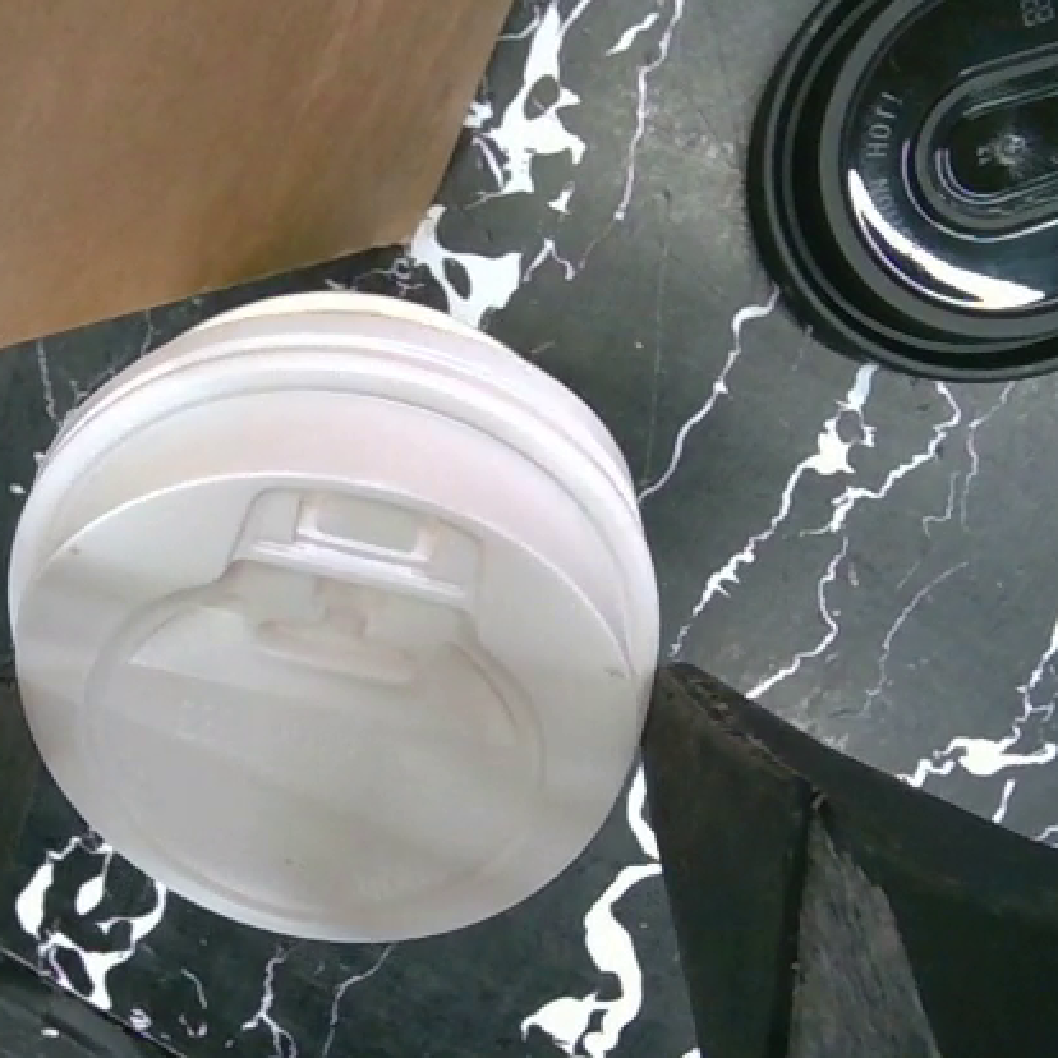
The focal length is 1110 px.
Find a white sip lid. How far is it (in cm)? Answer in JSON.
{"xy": [333, 568], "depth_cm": 11.7}
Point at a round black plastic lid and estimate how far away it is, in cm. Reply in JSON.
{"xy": [1010, 108], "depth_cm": 20.2}
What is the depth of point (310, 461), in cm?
11.2
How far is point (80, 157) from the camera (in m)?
0.110
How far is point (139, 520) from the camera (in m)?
0.117
